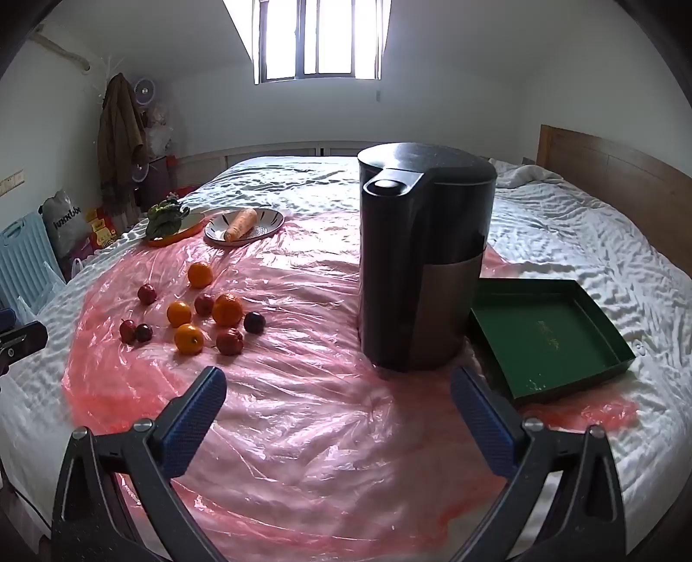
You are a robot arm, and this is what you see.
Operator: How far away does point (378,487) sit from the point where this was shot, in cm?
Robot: 16.2
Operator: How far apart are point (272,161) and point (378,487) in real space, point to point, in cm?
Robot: 145.1
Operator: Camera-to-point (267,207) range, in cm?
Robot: 70.0
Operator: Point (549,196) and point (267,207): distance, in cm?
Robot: 115.1
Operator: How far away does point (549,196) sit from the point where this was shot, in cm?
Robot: 84.8
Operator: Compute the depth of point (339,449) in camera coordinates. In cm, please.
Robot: 19.4
